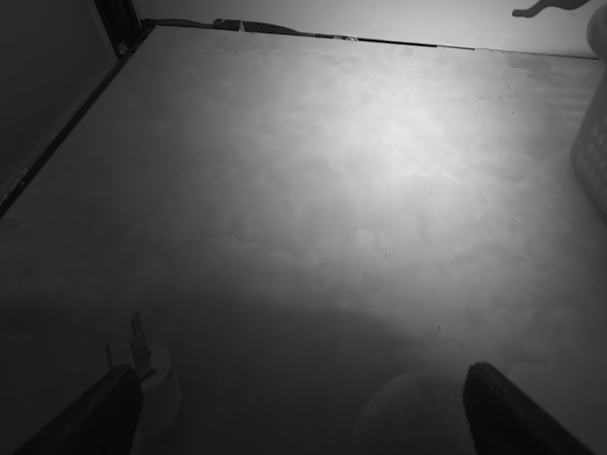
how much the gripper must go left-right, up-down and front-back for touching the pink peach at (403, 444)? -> 1.3 in right; 0.9 in down; 0.1 in back
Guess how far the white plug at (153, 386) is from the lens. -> 5.5 in
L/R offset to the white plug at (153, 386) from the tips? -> 2.3 in left
